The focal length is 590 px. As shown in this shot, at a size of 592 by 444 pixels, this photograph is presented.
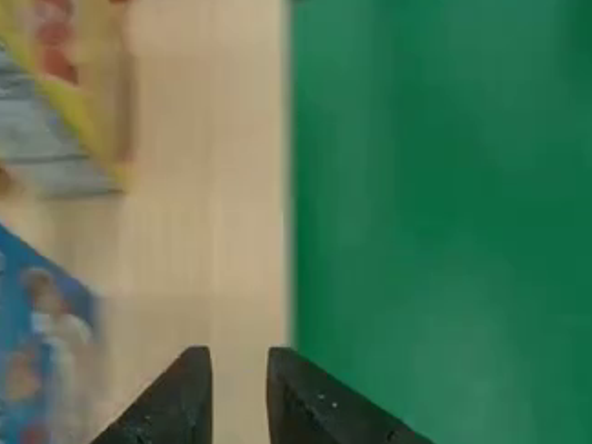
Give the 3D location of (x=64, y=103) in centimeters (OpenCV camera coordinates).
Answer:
(-7.5, -3.9, 18.7)

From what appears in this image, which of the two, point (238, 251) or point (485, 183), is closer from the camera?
point (238, 251)

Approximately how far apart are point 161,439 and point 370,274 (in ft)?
1.011

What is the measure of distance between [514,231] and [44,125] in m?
0.278

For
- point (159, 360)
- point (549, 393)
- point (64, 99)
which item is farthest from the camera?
point (549, 393)

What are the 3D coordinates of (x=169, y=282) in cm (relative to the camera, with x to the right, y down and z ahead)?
(-4.9, 2.3, 22.3)

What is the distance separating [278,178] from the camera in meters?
0.237

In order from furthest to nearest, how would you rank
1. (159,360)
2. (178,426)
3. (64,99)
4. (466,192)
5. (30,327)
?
(466,192) > (159,360) > (64,99) > (30,327) > (178,426)

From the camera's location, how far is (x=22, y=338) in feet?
0.522

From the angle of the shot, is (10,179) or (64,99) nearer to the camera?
(64,99)

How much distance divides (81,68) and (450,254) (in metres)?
0.246

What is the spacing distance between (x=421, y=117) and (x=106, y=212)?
240mm

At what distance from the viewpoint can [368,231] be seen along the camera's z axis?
38.0cm

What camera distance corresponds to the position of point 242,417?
0.655 ft

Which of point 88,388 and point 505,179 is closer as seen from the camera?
point 88,388

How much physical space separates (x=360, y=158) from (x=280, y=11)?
150mm

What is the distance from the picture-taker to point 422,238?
0.375 metres

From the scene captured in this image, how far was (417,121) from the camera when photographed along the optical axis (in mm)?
409

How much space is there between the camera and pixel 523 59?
0.419 meters

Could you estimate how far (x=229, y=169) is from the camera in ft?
0.789

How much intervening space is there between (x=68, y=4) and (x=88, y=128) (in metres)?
0.042

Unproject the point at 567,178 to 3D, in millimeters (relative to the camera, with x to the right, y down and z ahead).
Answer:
(155, -24, 382)

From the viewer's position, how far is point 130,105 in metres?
0.251
